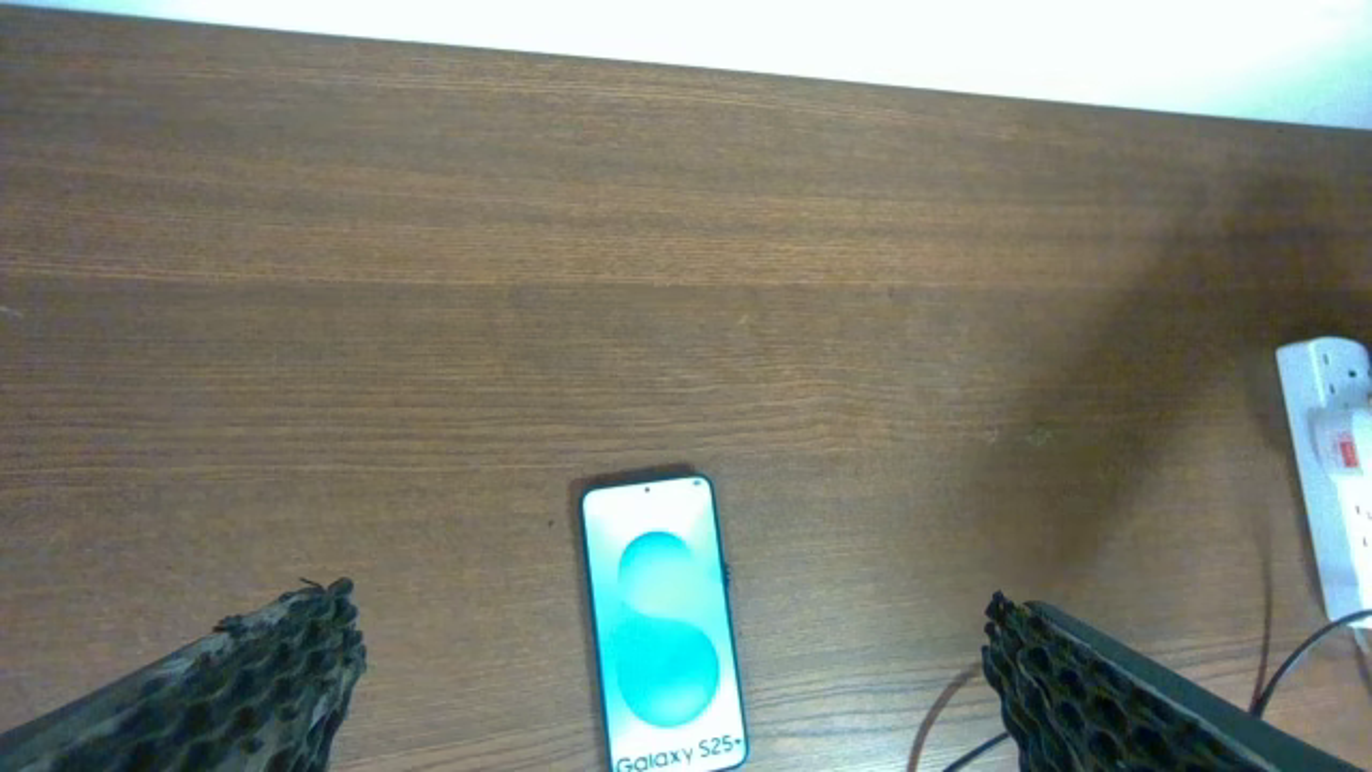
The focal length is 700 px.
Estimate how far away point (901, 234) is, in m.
0.469
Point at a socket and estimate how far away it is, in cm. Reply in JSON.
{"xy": [1321, 365], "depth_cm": 50.6}
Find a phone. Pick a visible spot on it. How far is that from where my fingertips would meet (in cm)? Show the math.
Where the fingertips would meet: at (679, 633), depth ≈ 9.5 cm
Phone: at (650, 524), depth ≈ 38.4 cm
Ahead = object depth − fingertip depth = 38.4 − 9.5 = 28.9 cm
Right of the fingertips ≈ -1.9 cm
Down from the fingertips ≈ 4.2 cm
Straight-line distance = √(ahead² + right² + down²) = √(28.9² + (-1.9)² + 4.2²) = 29.3 cm
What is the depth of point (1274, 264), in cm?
55.0
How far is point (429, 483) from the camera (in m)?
0.369
